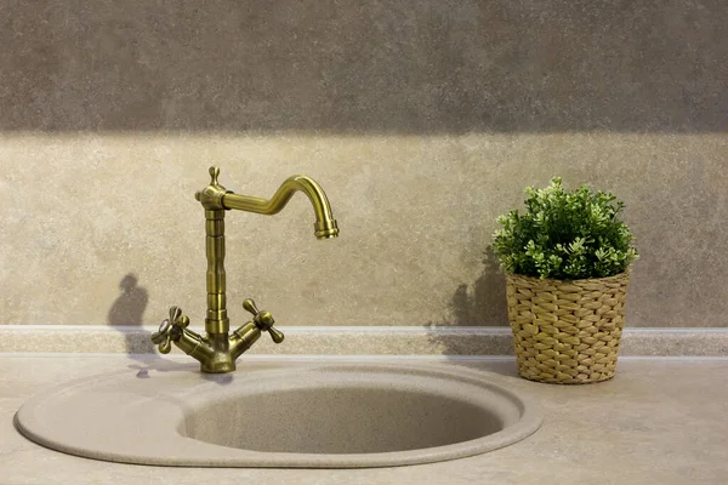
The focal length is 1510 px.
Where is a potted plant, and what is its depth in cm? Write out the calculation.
Location: (566, 281)
Edges: (561, 180), (568, 383)
Size in the image = sqrt((568 - 561)^2 + (383 - 180)^2) = 203 px
Actual size: about 25.1 cm
Depth = focal length * actual size / size in the image = 1510 * 25.1 / 203 = 186.7 cm
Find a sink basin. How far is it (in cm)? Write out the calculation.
Location: (282, 417)
Edges: (16, 417), (536, 414)
Size in the image = sqrt((536 - 16)^2 + (417 - 414)^2) = 520 px
Actual size: about 64.9 cm
Depth = focal length * actual size / size in the image = 1510 * 64.9 / 520 = 188.5 cm
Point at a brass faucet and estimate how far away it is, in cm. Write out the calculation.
Location: (217, 317)
Edges: (195, 358), (293, 176)
Size in the image = sqrt((293 - 195)^2 + (358 - 176)^2) = 207 px
Actual size: about 26.3 cm
Depth = focal length * actual size / size in the image = 1510 * 26.3 / 207 = 191.9 cm
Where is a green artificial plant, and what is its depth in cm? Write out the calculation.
Location: (566, 235)
Edges: (493, 235), (630, 234)
Size in the image = sqrt((630 - 493)^2 + (235 - 234)^2) = 137 px
Actual size: about 16.9 cm
Depth = focal length * actual size / size in the image = 1510 * 16.9 / 137 = 186.3 cm
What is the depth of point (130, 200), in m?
2.045
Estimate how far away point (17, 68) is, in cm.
203.5
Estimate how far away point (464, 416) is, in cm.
186.8
